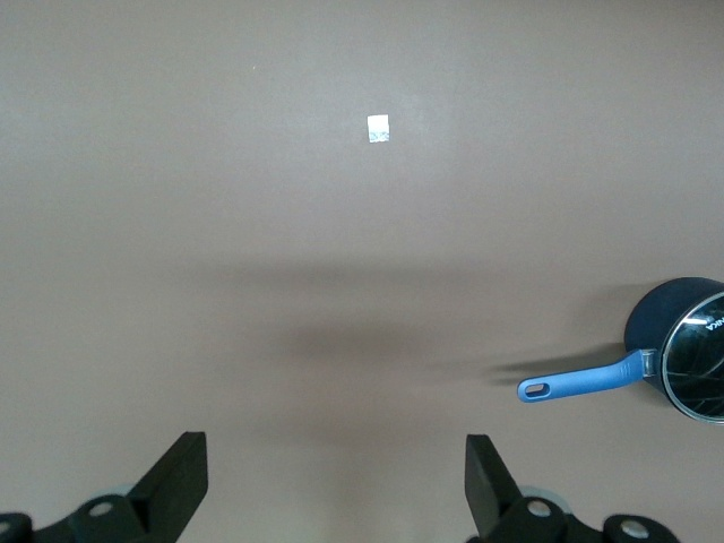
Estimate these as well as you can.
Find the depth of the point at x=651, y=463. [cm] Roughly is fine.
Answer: 63 cm
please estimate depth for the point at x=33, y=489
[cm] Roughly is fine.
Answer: 63 cm
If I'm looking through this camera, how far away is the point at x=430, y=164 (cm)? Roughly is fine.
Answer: 54 cm
